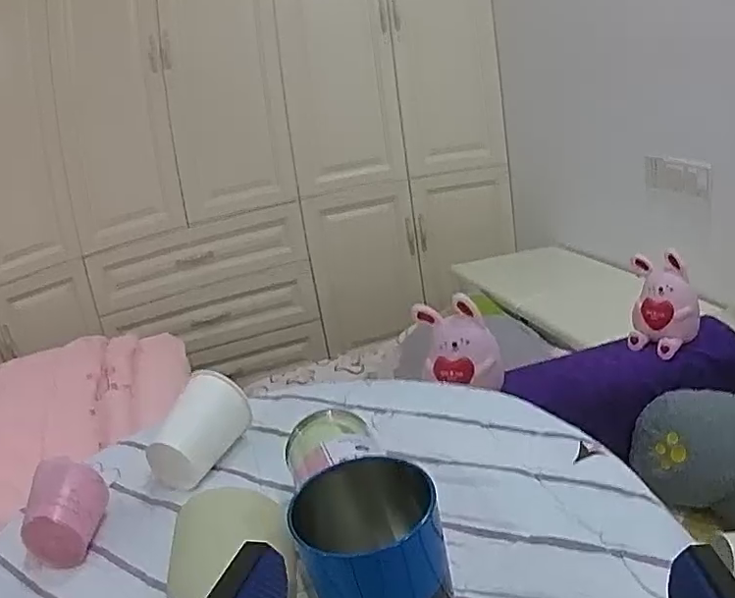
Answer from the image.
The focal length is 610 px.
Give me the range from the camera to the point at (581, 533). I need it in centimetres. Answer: 33.6 cm
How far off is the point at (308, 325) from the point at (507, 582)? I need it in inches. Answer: 74.2 in
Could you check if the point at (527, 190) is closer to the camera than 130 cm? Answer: nope
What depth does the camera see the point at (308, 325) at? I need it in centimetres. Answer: 217.2 cm
